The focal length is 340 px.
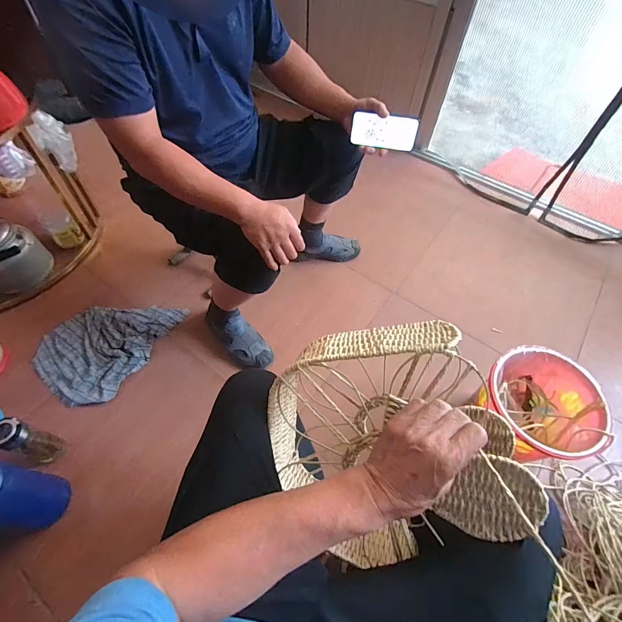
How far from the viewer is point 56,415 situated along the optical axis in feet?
2.957

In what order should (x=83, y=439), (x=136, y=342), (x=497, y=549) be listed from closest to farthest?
(x=497, y=549) → (x=83, y=439) → (x=136, y=342)

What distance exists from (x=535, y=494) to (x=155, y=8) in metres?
0.900

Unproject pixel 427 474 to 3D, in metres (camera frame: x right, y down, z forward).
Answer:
(0.116, 0.163, 0.342)

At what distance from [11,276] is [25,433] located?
606mm

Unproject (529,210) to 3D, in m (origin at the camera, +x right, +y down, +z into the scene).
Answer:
(0.900, -0.413, 1.406)

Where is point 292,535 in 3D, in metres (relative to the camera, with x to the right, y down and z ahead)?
(-0.018, 0.220, 0.336)

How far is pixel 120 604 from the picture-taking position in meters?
0.267

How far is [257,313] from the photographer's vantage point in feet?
3.590

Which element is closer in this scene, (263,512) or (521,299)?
(263,512)

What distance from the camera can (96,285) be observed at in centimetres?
120.6

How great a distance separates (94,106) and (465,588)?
0.910 meters

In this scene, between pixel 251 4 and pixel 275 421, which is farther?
pixel 251 4

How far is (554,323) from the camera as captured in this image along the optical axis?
1.124m

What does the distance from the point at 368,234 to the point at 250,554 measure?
1.239 meters

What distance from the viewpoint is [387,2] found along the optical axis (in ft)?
4.348

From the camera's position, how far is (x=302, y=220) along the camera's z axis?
115.1cm

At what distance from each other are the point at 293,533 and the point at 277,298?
854 mm

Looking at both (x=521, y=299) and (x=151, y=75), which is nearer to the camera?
(x=151, y=75)

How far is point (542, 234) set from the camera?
1370mm

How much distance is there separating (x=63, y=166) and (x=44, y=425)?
78.8 centimetres

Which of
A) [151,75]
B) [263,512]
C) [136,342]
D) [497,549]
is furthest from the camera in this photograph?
[136,342]

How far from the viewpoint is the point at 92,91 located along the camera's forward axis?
1.928 feet
